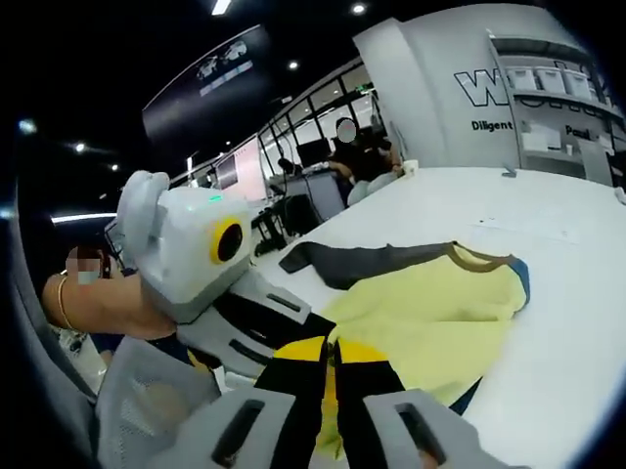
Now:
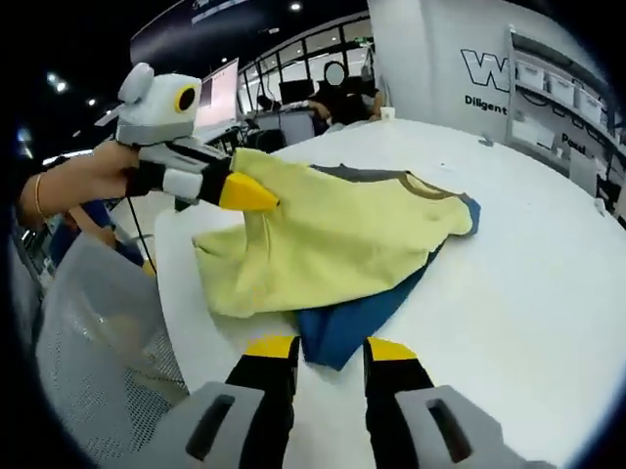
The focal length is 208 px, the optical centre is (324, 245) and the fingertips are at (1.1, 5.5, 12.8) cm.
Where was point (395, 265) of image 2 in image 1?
[466, 370]
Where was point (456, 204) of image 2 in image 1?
[507, 275]
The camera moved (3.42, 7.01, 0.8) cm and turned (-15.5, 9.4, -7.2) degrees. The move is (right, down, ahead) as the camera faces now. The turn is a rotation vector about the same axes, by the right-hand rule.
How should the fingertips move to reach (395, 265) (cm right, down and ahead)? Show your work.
Same point in image 1: (466, 370)
Lens distortion: too large to triangulate
Estimated depth ~ 18.0 cm
Right of the camera ~ 6.5 cm
Down from the camera ~ 1.8 cm
Offset = (right, down, depth) - fingertips = (6.5, 1.8, 18.0) - (1.1, 5.5, 12.8) = (5.4, -3.7, 5.2) cm
Is that point where the fingertips would close? no
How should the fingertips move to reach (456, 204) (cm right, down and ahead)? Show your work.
Same point in image 1: (507, 275)
Lens distortion: too large to triangulate
Estimated depth ~ 25.4 cm
Right of the camera ~ 19.2 cm
Down from the camera ~ -5.9 cm
Offset = (right, down, depth) - fingertips = (19.2, -5.9, 25.4) - (1.1, 5.5, 12.8) = (18.1, -11.4, 12.6) cm
Is that point where the fingertips would close? no
